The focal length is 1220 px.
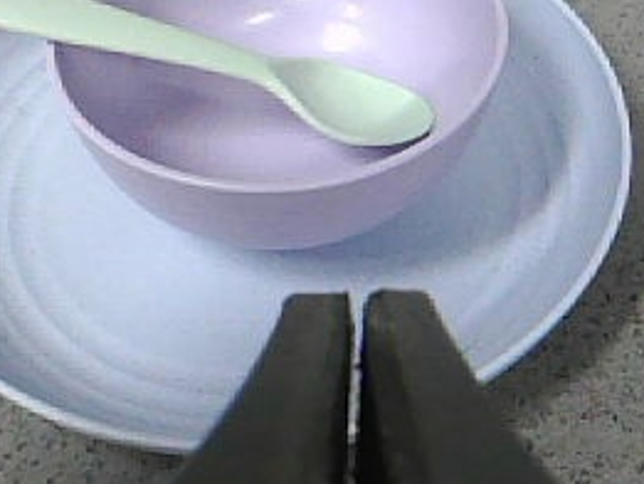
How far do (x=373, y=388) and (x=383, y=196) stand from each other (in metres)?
0.23

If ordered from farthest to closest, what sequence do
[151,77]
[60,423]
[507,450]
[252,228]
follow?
[151,77]
[252,228]
[60,423]
[507,450]

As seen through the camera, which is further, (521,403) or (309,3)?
(309,3)

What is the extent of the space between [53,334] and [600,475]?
0.497 feet

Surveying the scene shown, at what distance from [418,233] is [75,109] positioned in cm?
10.8

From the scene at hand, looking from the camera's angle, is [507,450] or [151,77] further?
[151,77]

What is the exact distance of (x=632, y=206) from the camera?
38.0 cm

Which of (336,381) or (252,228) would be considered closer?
(336,381)

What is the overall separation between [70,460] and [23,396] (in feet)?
0.09

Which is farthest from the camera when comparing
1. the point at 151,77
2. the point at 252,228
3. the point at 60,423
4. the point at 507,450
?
the point at 151,77

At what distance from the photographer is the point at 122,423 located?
319mm

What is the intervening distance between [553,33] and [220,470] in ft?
1.07

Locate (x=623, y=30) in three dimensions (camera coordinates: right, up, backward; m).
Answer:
(0.109, 0.076, -0.435)

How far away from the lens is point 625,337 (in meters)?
0.35

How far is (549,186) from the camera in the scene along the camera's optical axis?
37.4cm

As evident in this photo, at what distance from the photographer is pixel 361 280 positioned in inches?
13.98

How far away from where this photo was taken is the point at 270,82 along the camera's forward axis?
1.223 feet

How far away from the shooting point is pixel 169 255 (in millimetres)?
367

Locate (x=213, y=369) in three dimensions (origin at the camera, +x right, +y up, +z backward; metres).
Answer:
(-0.029, -0.034, -0.340)

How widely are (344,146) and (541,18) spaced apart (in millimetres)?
79

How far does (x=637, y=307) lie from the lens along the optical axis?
1.166 feet

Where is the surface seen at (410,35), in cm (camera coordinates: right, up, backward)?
(2.9, 6.8, -39.9)

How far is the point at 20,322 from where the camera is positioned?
1.147ft
